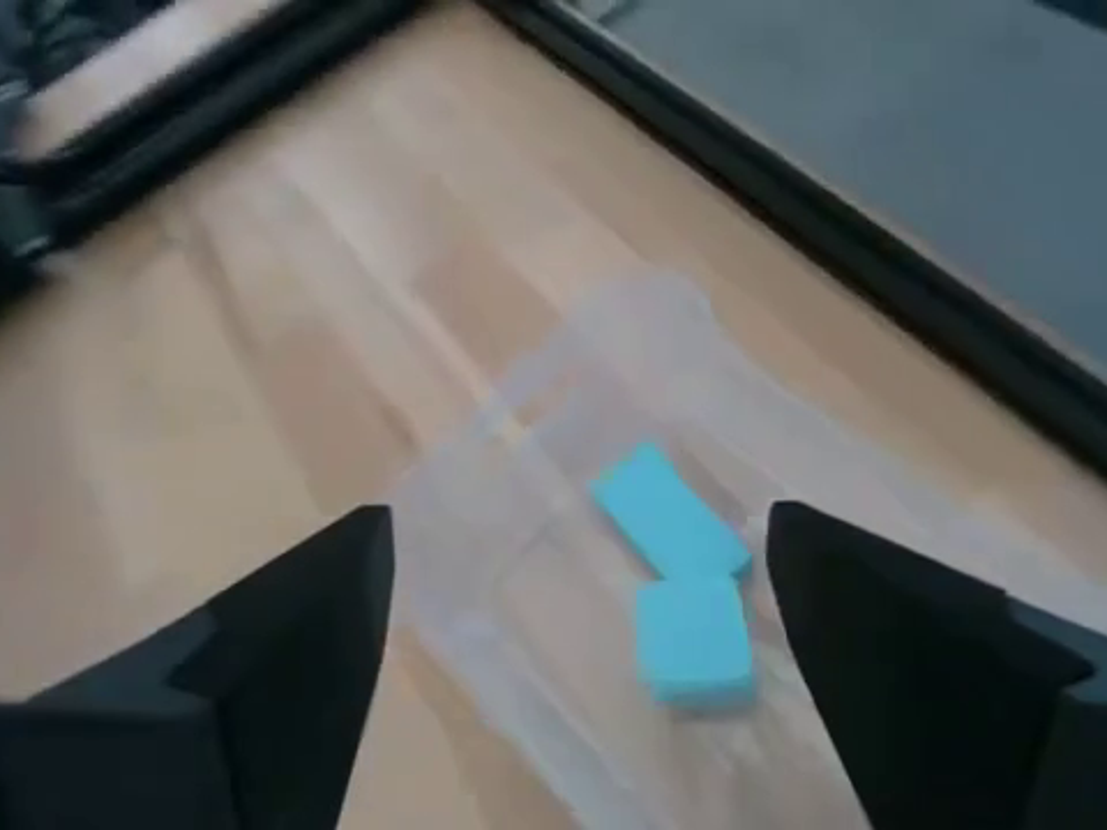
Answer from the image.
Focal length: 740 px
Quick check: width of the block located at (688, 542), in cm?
Something like 3.0 cm.
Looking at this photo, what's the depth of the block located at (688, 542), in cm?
About 26.6 cm from the camera.
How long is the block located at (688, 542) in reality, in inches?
It's 2.2 in long.
